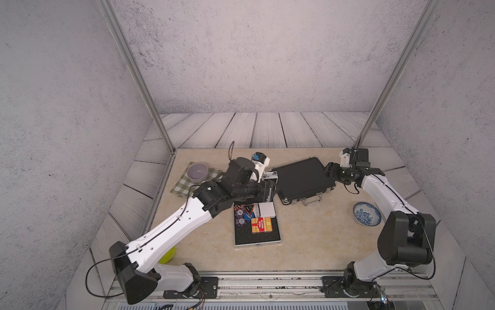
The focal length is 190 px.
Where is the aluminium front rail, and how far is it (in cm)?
(264, 288), 75.7 cm
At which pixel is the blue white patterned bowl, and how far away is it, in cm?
(363, 214), 93.4 cm
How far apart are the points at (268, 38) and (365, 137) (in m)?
0.791
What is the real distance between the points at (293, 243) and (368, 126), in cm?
78.1
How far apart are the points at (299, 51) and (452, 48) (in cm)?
51.7
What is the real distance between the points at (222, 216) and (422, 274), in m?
0.865
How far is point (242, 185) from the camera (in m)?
0.528
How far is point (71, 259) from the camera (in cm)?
58.4
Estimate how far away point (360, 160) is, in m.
0.699
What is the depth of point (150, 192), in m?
1.029
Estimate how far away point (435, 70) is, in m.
0.721
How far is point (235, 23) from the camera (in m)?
0.768
